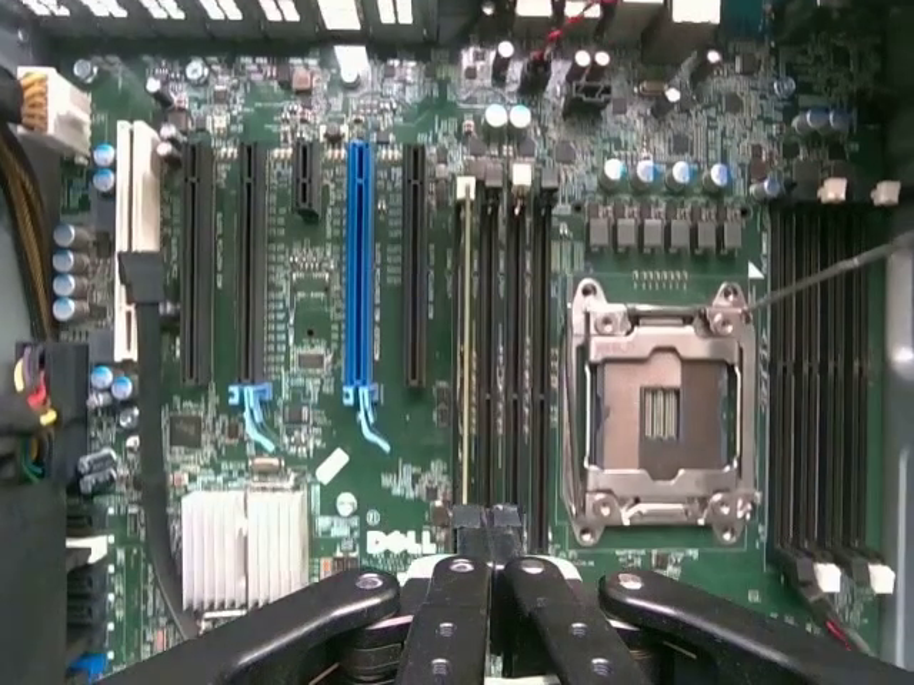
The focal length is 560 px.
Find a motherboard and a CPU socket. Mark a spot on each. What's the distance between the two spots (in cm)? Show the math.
Motherboard: pixel (464, 274), depth: about 21.4 cm
CPU socket: pixel (654, 378), depth: about 21.6 cm
Difference in the image plane: about 8.3 cm
Depth difference = 21.6 - 21.4 = 0.2 cm
Total distance = sqrt(difference in the image plane^2 + depth difference^2) = sqrt(8.3^2 + 0.2^2) = 8.3 cm
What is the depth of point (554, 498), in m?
0.216
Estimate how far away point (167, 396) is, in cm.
21.3
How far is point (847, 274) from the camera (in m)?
0.221
